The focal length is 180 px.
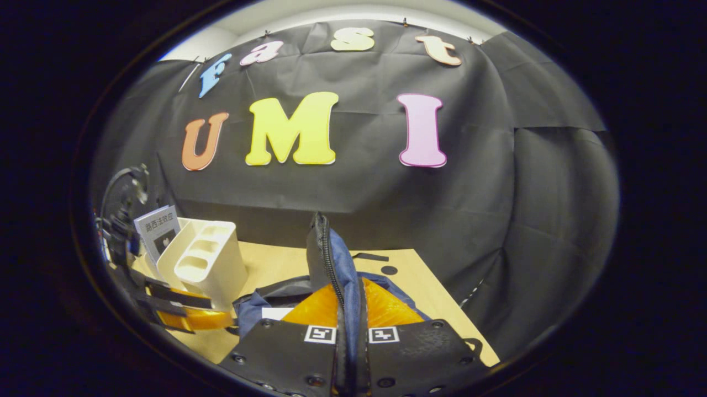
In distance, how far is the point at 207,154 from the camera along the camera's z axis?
57.9cm

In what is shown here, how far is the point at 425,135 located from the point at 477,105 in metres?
0.320

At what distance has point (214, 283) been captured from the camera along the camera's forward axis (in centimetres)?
26.3

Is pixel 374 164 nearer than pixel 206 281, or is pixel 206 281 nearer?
pixel 206 281

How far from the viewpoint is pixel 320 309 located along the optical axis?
0.309 feet

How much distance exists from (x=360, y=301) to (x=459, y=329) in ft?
1.259

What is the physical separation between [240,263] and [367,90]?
762 mm

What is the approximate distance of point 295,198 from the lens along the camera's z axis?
2.026ft

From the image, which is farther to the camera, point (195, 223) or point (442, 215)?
point (442, 215)

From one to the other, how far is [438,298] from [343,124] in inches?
26.89

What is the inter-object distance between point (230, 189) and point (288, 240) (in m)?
0.346

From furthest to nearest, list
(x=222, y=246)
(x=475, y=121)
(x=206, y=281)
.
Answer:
(x=475, y=121) > (x=222, y=246) > (x=206, y=281)

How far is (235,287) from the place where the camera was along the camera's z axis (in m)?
0.357

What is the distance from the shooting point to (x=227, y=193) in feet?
2.050

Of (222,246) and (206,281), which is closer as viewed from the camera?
(206,281)

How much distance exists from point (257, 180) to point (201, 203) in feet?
1.144

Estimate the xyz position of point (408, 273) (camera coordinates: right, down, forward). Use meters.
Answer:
(0.192, 0.214, 0.547)

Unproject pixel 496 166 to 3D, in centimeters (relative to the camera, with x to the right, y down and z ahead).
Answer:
(55.2, -21.1, 49.2)

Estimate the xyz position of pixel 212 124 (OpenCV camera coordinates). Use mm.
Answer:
(-633, -474, 544)

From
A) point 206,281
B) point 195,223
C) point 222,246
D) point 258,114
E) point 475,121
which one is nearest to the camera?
point 206,281

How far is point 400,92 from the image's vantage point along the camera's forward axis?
49.4 cm

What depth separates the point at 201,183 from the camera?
0.603 m

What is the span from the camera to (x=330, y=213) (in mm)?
620
